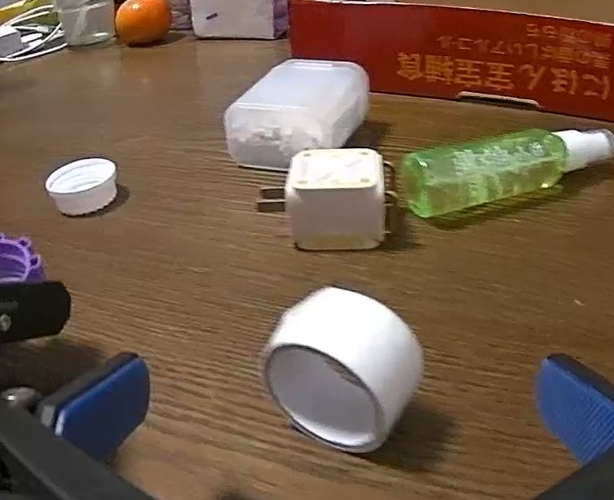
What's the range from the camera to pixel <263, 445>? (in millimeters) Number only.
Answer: 186
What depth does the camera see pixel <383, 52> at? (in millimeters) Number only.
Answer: 420
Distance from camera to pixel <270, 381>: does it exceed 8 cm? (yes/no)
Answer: yes
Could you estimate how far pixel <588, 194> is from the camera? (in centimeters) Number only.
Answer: 29.9
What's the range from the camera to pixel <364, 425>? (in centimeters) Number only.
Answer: 17.4
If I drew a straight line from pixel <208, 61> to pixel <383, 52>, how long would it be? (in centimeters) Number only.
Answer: 20.2
